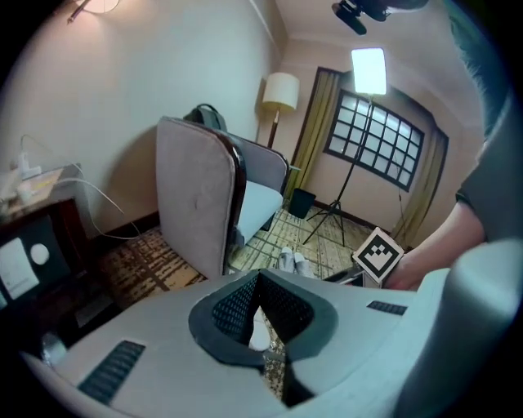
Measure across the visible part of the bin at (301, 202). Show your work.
True span ≈ 25.1 cm
Edge pixels: (291, 200), (310, 207)
Apparent span = √((310 − 291)² + (207 − 200)²) = 20 px
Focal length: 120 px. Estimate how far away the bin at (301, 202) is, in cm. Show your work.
Depth = focal length × true span ÷ apparent span = 120 × 25.1 ÷ 20 = 150.6 cm
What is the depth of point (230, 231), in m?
0.37
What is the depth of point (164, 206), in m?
0.51
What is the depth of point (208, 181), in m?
0.33
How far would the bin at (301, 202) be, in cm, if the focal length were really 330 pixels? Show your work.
Depth = focal length × true span ÷ apparent span = 330 × 25.1 ÷ 20 = 414.1 cm
